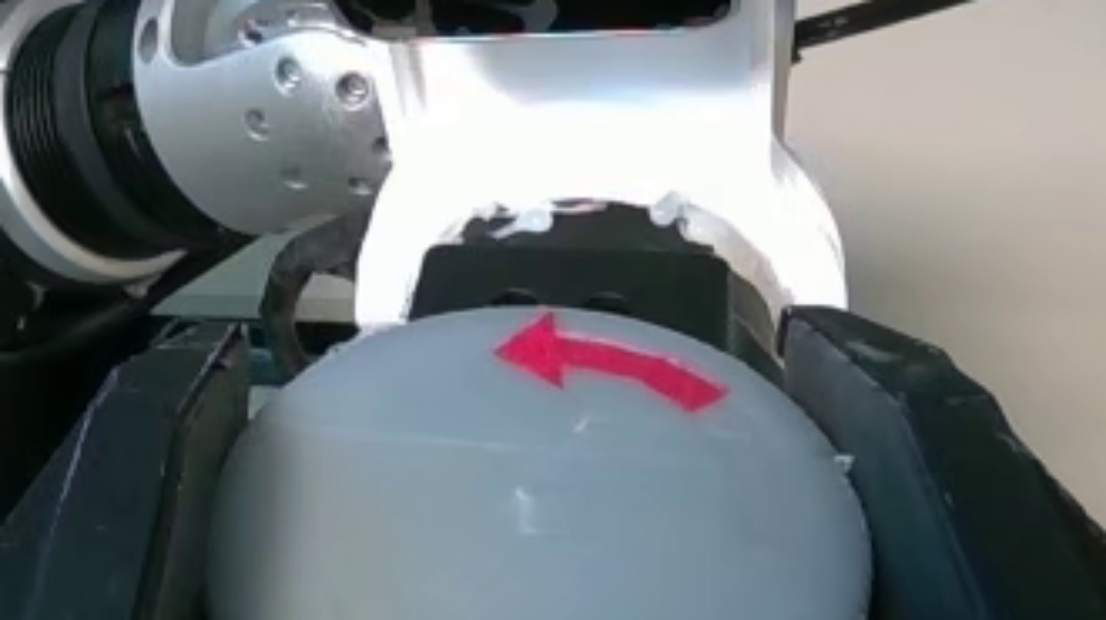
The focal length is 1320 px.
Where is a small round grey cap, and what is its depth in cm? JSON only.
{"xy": [537, 601], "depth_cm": 9.3}
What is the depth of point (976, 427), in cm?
10.0
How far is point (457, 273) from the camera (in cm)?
17.4
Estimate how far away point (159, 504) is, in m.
0.09
